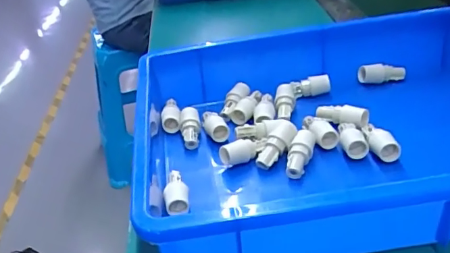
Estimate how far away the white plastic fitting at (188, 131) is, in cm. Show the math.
Edge pixels: (189, 106), (191, 150)
Physical span ≈ 4.7 cm
Span in the image = sqrt((191 - 189)^2 + (150 - 106)^2) = 44 px
Focal length ≈ 460 px
Depth = focal length * physical span / span in the image = 460 * 4.7 / 44 = 49.1 cm
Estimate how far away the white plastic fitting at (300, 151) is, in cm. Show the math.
Edge pixels: (309, 130), (288, 177)
Physical span ≈ 4.9 cm
Span in the image = sqrt((309 - 288)^2 + (177 - 130)^2) = 51 px
Depth = focal length * physical span / span in the image = 460 * 4.9 / 51 = 44.2 cm
